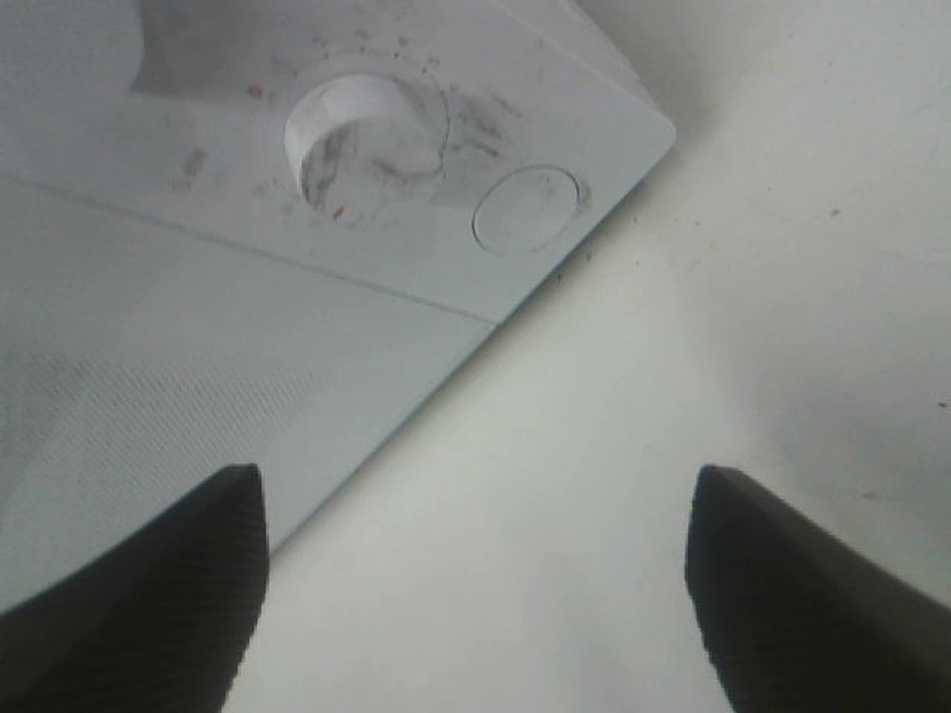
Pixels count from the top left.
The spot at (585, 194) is 3 centimeters above the work surface.
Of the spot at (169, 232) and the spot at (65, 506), the spot at (65, 506) is lower.
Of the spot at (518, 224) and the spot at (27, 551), the spot at (518, 224) is lower.
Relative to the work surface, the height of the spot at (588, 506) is 0 centimeters.
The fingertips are 12 centimeters off the work surface.
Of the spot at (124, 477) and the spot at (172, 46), the spot at (124, 477) is lower.
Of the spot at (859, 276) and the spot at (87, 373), the spot at (87, 373) is higher.
